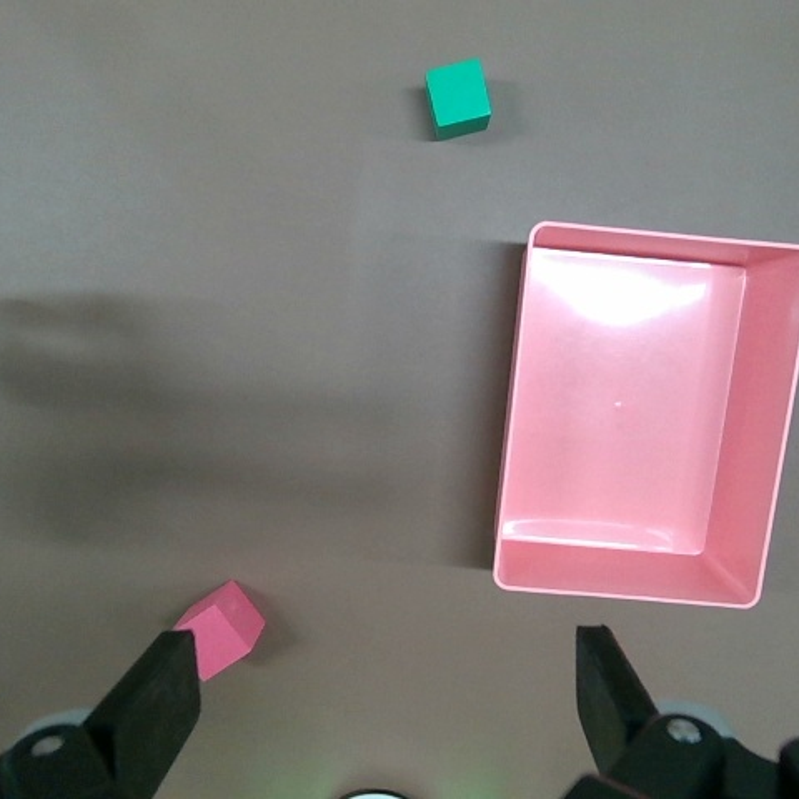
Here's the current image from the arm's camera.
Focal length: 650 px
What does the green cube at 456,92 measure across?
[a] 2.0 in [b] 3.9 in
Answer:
[a]
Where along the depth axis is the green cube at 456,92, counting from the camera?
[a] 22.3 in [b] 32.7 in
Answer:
[a]
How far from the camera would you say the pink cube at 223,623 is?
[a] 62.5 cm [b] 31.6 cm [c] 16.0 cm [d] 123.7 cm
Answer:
[a]
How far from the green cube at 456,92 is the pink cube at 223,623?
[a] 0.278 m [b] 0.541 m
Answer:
[b]
